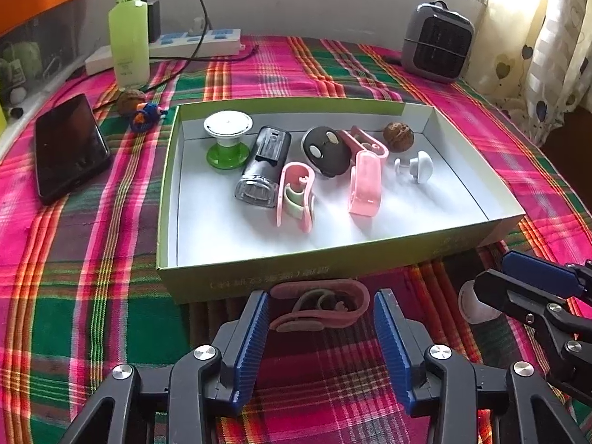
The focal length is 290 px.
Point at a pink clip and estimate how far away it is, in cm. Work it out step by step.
Pixel: (366, 170)
Edges: (350, 182), (381, 184)
Apparent span = √((381 - 350)² + (184 - 182)²) = 31 px
Real span ≈ 2.0 cm
Depth = focal length · real span / apparent span = 290 · 2.0 / 31 = 18.7 cm
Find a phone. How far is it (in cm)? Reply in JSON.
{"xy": [88, 153], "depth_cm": 17.7}
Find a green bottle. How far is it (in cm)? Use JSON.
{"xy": [127, 18], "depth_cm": 19.8}
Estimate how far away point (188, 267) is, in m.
0.110
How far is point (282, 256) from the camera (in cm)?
12.2
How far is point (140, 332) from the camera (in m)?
0.121
